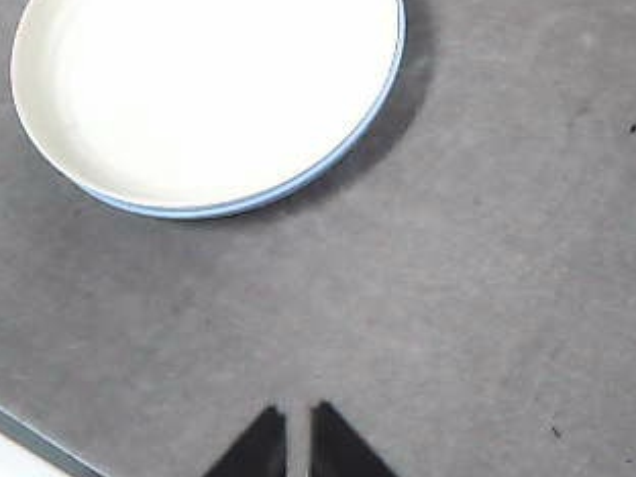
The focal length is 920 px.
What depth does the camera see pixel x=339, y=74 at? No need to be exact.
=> Close to 46 centimeters.
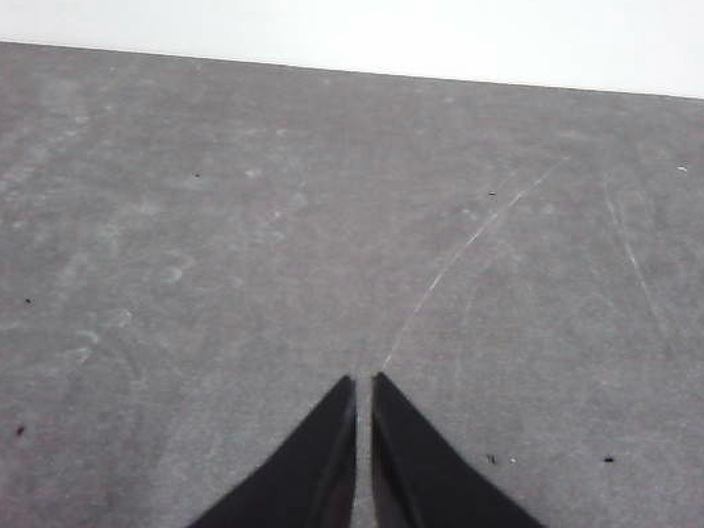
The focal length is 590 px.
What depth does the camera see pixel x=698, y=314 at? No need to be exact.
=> Close to 36 centimeters.
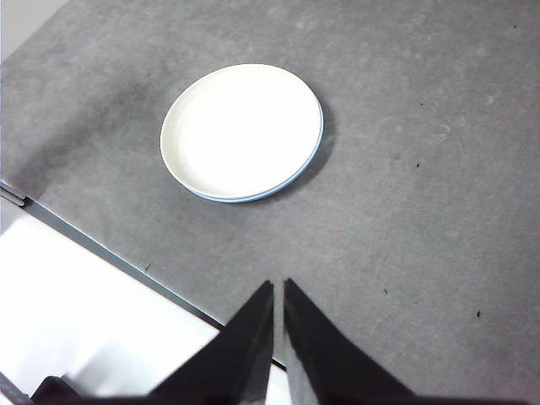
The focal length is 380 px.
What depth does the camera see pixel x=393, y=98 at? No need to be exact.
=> Close to 47 centimeters.
